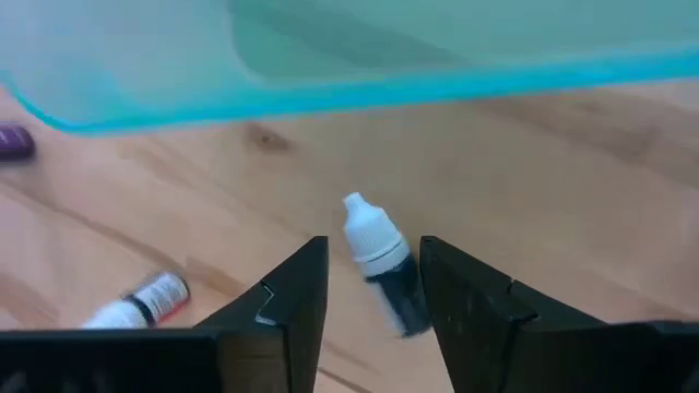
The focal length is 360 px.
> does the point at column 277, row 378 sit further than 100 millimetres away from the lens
no
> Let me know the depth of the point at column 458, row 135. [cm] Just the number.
11.2
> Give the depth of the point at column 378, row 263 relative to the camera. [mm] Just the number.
118
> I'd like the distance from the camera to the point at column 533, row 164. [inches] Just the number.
4.2
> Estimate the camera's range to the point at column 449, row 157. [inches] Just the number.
4.5
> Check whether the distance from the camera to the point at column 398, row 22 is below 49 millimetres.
no
